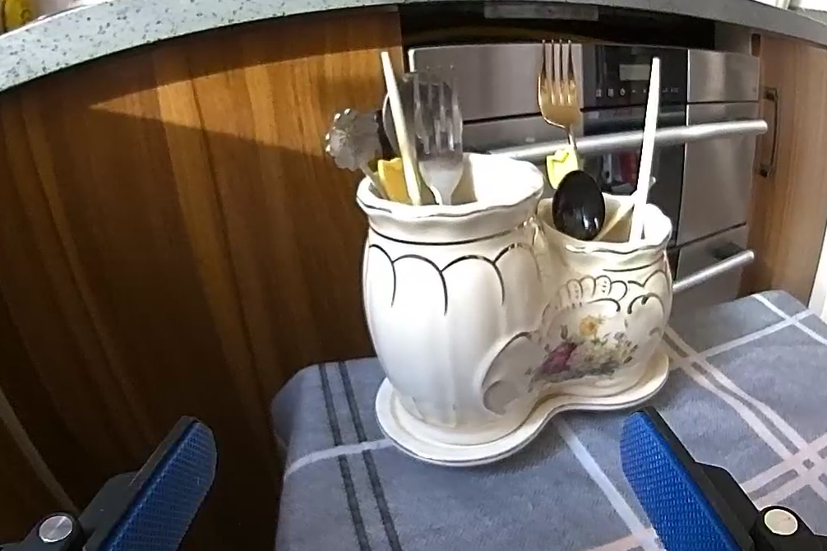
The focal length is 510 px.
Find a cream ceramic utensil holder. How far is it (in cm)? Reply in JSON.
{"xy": [499, 321], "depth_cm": 21.5}
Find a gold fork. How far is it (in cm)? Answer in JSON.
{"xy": [558, 88], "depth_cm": 30.6}
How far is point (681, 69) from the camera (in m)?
0.562
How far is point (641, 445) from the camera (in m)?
0.101
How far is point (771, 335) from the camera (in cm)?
33.5
